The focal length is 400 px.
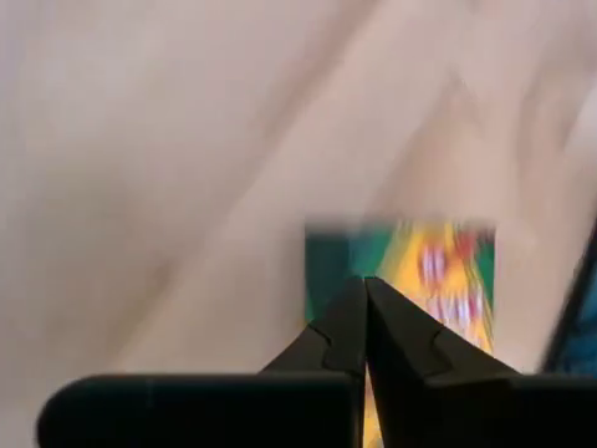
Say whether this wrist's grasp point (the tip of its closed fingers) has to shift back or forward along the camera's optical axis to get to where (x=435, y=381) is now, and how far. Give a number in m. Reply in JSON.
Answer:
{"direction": "back", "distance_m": 0.053}

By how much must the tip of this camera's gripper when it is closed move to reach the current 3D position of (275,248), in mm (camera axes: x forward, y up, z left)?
(32, 12, 26)

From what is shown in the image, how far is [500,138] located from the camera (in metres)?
0.192

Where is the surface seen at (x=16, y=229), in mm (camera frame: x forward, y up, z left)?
(108, -1, 72)

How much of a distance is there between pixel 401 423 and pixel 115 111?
0.108 metres

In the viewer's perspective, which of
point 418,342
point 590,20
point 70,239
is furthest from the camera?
point 590,20

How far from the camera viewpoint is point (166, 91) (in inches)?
4.84

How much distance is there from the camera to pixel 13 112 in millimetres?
107

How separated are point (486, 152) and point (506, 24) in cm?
6.6

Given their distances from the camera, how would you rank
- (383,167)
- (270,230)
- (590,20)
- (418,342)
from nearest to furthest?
(418,342) → (270,230) → (383,167) → (590,20)

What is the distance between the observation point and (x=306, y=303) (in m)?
0.146

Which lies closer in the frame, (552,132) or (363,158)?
(363,158)

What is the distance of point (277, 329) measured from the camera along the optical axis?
0.141 metres

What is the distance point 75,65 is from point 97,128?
0.017m

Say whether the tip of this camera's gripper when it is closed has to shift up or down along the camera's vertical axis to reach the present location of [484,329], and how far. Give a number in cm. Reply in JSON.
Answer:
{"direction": "down", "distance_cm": 3.1}

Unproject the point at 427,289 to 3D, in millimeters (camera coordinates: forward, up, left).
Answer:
(171, -28, -56)

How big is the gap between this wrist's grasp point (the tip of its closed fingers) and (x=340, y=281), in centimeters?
4.4

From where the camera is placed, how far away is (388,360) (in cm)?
7.4

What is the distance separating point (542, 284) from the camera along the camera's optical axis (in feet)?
0.693

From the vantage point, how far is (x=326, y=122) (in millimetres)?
148

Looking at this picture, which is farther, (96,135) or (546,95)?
(546,95)

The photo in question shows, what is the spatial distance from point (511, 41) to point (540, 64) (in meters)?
0.026

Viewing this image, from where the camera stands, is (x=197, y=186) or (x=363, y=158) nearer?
(x=197, y=186)

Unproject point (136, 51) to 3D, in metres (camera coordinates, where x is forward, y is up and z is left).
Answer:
(0.119, 0.050, 0.046)

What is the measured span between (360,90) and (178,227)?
85 mm

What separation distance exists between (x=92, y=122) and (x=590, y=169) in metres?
0.262

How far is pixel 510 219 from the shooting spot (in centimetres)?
19.7
